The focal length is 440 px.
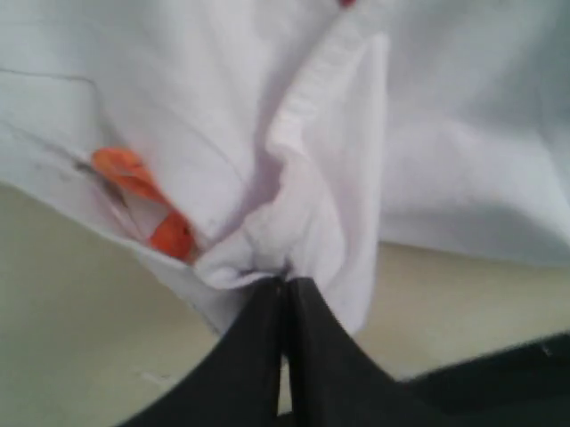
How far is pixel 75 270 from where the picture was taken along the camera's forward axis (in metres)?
0.25

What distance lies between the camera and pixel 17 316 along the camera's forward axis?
0.28 m

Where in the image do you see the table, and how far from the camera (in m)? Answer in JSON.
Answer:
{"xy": [79, 311], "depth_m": 0.267}

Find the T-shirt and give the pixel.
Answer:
(312, 179)

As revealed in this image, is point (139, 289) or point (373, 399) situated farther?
point (139, 289)

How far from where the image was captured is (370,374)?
73 millimetres

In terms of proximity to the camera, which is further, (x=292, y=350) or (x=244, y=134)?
(x=244, y=134)

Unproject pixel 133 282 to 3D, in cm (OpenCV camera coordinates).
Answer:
(-8.3, 4.9, 24.3)

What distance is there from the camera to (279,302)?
101mm

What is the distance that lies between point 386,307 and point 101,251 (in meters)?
0.15

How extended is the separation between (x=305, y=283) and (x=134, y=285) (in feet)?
0.53

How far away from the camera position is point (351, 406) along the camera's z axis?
0.06 m

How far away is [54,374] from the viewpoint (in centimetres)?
30.9

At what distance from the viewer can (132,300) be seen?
251mm

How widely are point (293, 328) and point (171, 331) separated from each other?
180 mm

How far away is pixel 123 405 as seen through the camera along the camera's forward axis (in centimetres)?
30.9

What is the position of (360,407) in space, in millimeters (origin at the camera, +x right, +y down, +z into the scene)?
(11, 30, 63)

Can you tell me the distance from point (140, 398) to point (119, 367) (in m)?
0.03

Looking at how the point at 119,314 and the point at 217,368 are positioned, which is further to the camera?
the point at 119,314
